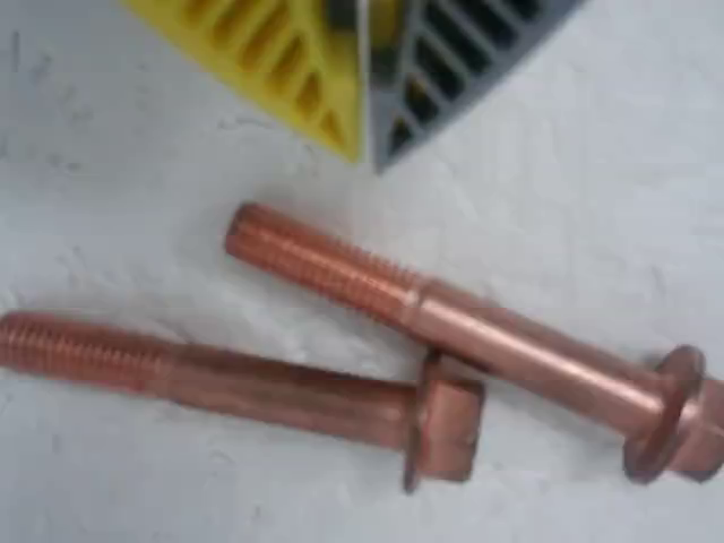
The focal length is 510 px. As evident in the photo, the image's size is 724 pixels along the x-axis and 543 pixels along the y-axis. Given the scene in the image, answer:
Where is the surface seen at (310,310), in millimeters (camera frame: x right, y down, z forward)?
(-12, 14, 156)

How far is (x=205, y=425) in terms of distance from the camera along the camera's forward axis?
15.3 centimetres

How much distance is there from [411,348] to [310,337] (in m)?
0.030

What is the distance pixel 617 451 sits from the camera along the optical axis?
147 mm

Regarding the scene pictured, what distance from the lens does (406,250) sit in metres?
0.157

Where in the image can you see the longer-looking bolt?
(487, 334)

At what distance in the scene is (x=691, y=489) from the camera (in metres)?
0.143

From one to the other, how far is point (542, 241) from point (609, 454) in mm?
63

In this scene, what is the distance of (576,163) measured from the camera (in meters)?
0.158

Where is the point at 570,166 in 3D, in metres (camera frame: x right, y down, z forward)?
(0.068, -0.030, 0.158)

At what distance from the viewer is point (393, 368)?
15.2cm

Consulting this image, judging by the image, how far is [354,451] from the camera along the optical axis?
14.9 cm

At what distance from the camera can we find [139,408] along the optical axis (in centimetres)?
15.5
